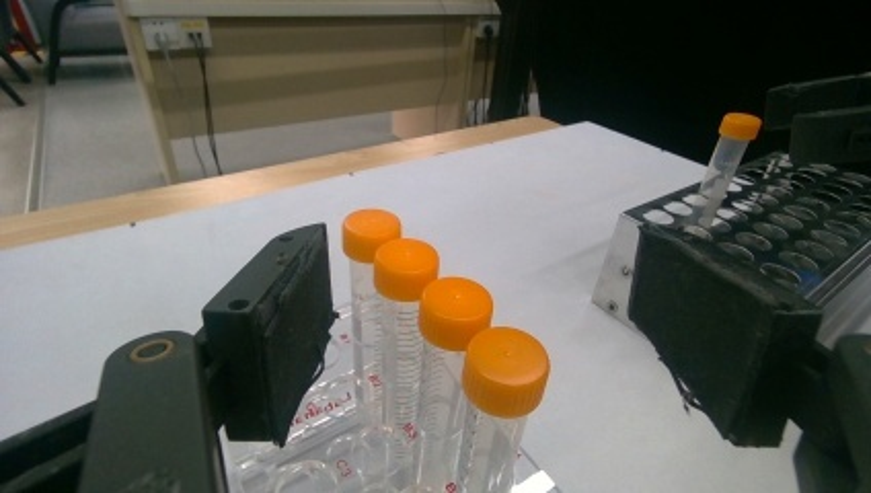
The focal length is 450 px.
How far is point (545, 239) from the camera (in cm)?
38.8
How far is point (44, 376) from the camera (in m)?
0.237
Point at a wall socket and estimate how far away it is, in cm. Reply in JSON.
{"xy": [171, 29], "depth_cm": 127.3}
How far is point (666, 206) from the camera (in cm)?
29.5
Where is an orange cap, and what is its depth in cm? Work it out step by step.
Location: (506, 368)
Edges: (494, 414), (515, 330)
Size in pixels = sqrt((515 - 494)^2 + (414 - 330)^2) = 87 px
True size: about 2.2 cm
Depth = focal length * true size / size in pixels = 450 * 2.2 / 87 = 11.4 cm
